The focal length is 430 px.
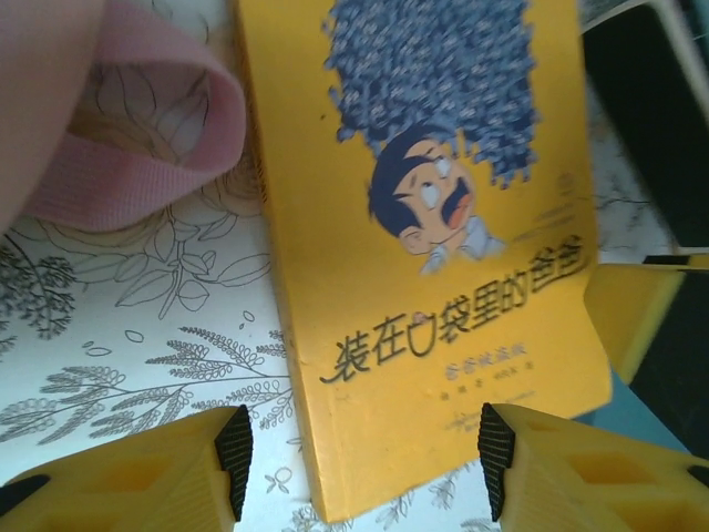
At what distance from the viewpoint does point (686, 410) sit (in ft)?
0.366

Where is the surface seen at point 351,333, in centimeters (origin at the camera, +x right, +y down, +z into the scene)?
(-0.2, 2.2, 14.6)

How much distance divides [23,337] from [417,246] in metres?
0.122

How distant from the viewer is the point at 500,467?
0.269 ft

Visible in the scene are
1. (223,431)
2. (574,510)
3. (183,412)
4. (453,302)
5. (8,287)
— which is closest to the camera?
(574,510)

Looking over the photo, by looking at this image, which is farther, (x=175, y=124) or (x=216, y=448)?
(x=175, y=124)

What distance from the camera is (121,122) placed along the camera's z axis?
12.2 centimetres

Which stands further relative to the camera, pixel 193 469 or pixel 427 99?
pixel 427 99

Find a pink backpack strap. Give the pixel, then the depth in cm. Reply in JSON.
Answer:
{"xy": [226, 124], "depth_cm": 12.6}

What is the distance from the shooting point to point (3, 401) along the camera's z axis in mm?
117

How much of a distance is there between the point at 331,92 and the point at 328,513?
0.458ft

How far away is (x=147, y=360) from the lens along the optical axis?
0.132 metres

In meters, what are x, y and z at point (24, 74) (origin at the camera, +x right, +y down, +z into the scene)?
(-0.077, -0.044, 0.098)

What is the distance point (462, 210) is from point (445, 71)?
0.165ft

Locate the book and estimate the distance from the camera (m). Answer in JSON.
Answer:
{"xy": [432, 277], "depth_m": 0.158}

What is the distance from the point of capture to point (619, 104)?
21.6 centimetres

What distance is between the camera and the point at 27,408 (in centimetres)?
11.9

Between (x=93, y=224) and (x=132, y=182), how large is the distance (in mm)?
16

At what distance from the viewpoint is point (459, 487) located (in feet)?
0.616
